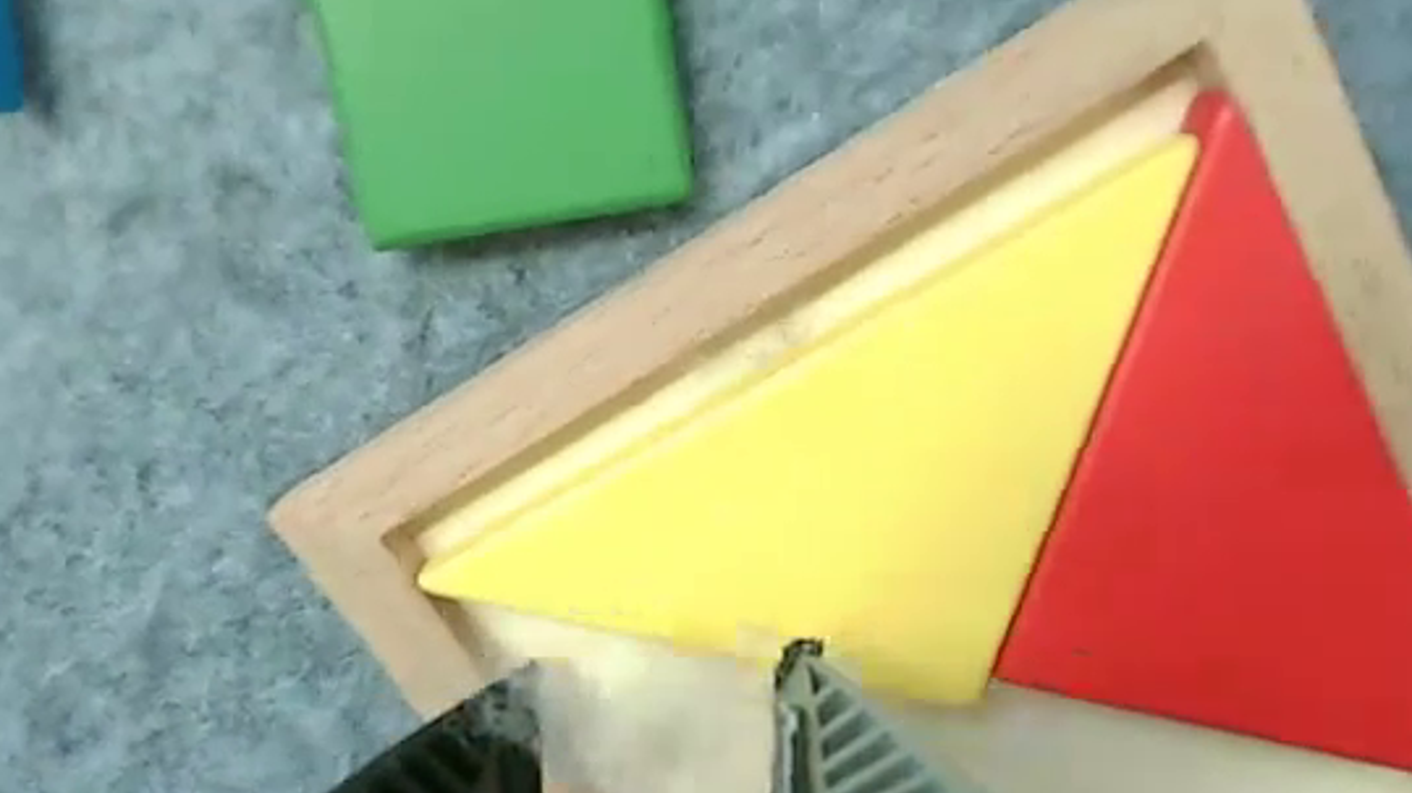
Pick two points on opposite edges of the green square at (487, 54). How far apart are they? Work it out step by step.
True size ≈ 3.5 cm
Edge pixels: (330, 79), (674, 25)
Size in the image = sqrt((674 - 330)^2 + (79 - 25)^2) = 348 px
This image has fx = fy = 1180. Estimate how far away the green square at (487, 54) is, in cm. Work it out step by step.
Depth = focal length * true size / size in the image = 1180 * 3.5 / 348 = 11.9 cm
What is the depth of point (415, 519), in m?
0.138
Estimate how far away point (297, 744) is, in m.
0.158
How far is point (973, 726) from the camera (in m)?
0.148
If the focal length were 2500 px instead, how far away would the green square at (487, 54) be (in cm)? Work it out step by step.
Depth = focal length * true size / size in the image = 2500 * 3.5 / 348 = 25.1 cm
